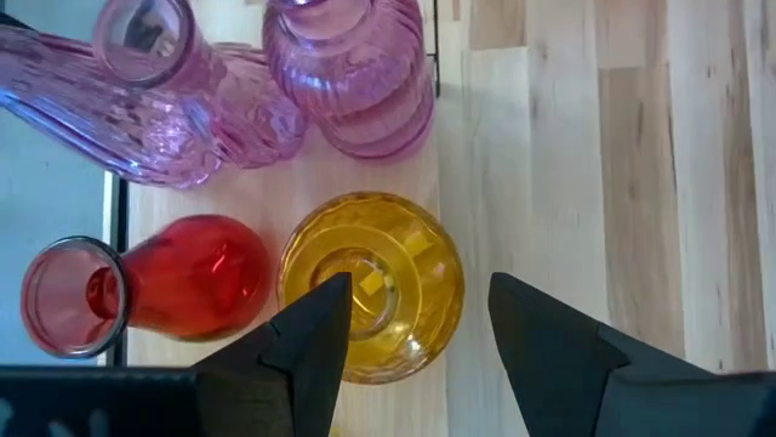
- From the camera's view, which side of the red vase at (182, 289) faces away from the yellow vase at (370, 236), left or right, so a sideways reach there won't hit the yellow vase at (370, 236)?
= left
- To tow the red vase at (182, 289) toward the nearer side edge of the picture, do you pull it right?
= no
